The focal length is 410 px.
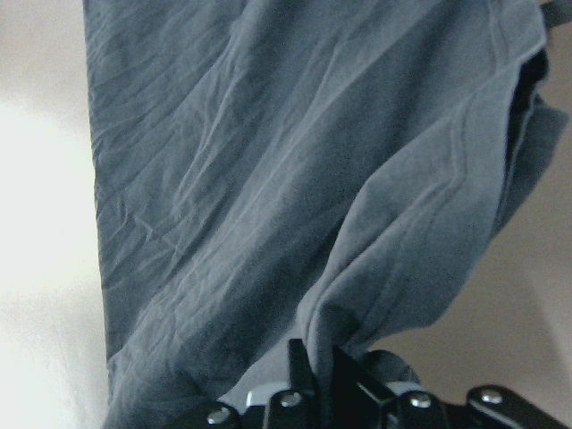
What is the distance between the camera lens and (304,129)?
0.928 ft

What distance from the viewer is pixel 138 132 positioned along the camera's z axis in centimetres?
37.8

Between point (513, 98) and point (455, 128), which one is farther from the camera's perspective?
point (513, 98)

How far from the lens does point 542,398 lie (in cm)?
20.8

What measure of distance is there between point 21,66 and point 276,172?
43.9cm

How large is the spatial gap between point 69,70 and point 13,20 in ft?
0.696

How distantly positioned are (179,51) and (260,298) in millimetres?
231

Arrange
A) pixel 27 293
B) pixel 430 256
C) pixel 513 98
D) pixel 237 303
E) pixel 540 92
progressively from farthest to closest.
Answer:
pixel 27 293, pixel 237 303, pixel 540 92, pixel 513 98, pixel 430 256

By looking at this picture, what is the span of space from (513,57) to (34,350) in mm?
460

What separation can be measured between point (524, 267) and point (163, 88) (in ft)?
1.042

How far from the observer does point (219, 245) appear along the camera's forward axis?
1.020 ft

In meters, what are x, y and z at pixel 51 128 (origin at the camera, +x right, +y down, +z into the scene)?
(-0.253, -0.091, 0.443)

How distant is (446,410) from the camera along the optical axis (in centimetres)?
10.2

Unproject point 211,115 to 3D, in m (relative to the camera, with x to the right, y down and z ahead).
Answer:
(-0.062, -0.079, 0.337)

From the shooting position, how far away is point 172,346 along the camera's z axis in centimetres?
30.6

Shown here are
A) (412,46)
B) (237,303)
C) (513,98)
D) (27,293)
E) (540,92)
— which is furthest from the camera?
(27,293)

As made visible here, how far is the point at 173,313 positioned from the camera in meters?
0.320

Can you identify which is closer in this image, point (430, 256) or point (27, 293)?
point (430, 256)

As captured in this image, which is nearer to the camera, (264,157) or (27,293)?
(264,157)

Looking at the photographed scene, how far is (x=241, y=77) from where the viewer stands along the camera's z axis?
311mm

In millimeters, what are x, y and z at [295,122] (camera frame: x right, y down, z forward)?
(6, -64, 293)

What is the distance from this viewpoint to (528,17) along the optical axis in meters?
0.215

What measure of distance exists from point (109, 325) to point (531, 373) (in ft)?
1.012
